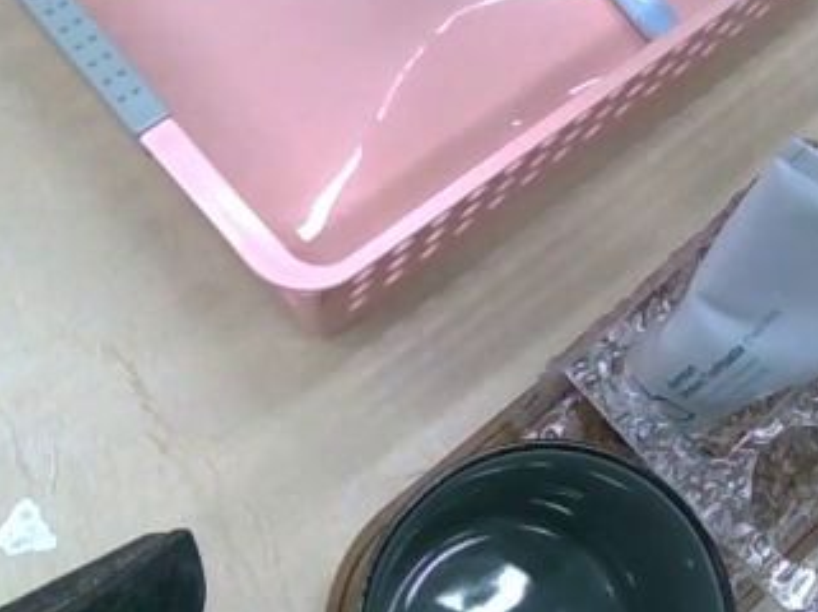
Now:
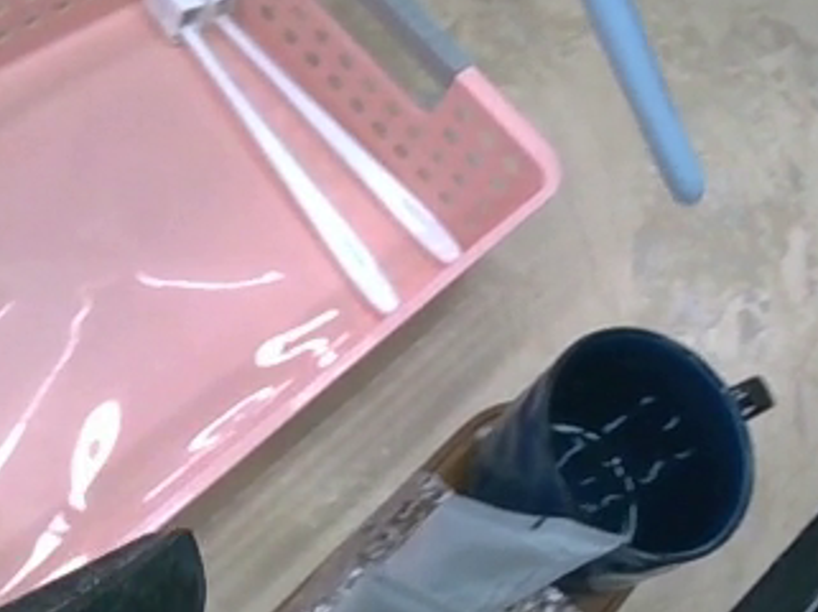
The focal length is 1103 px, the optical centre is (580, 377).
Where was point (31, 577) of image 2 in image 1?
[374, 258]
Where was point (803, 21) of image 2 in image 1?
out of view
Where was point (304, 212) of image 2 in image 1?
out of view
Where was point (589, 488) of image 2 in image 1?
out of view
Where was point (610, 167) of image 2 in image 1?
out of view
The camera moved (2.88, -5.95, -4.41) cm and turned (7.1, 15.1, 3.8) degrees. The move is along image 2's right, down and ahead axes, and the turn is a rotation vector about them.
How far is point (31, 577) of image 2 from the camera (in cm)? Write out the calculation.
Match in image 1: (374, 258)
Lens distortion: small
With the camera's turn undone = (374, 258) rotated by (-7.1, -15.1, -3.8) degrees = (48, 417)
Parallax in y = 417 - 577 = -160 px
Pixels from centre = 417 - 377 = 40 px
Depth = (focal length · move down - pixels from centre · move ahead) / parallax = (1103 · (-5.95) - 40 · (-4.41)) / (-160) = (-6562.85 - (-176.4)) / (-160) = -6386.45 / (-160) = 39.9 cm
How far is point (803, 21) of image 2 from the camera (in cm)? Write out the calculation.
Match in image 1: out of view, so can't triangulate
Depth ≈ 71.2 cm
